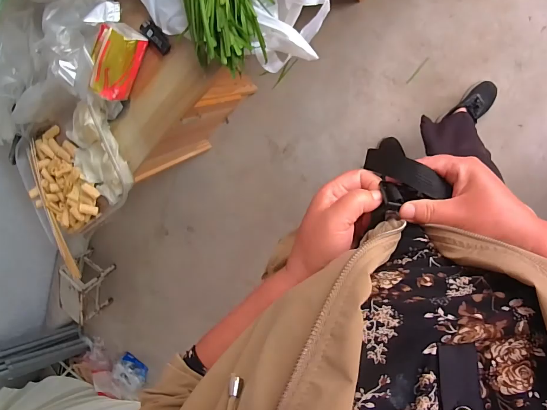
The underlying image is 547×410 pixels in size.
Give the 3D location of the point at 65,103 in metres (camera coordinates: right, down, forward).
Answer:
(-0.475, -0.193, 0.691)

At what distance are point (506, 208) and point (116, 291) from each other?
85.13 inches

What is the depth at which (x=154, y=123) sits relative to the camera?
661 millimetres

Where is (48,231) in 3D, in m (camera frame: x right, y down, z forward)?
(-0.569, 0.084, 0.781)

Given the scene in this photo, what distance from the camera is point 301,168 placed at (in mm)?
1339

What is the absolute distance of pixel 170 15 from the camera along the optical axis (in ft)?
1.806

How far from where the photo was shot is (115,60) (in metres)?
0.562

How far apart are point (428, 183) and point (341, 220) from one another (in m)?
0.083

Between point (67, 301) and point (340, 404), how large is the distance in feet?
6.562

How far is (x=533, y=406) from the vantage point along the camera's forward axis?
13.6 centimetres

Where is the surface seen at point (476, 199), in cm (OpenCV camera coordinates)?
(17.0, -0.1, 27.4)

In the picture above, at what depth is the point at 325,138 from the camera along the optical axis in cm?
127.1

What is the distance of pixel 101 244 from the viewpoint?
6.173ft

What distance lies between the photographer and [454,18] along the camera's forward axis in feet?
3.266

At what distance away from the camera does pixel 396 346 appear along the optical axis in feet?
0.600
